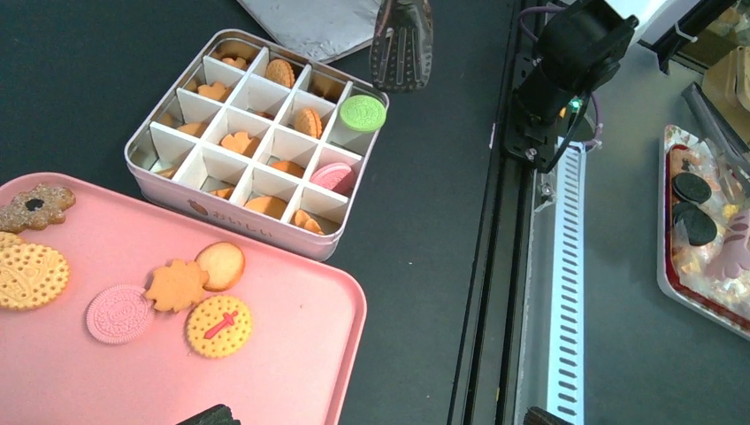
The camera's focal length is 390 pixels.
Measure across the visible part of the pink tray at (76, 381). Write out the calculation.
Real span ≈ 23.3 cm
Edges: (57, 299), (364, 299)
Span in pixels = 364 − 57 = 307 px
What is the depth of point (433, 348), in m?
0.344
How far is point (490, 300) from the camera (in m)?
0.382
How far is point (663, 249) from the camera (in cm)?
45.0
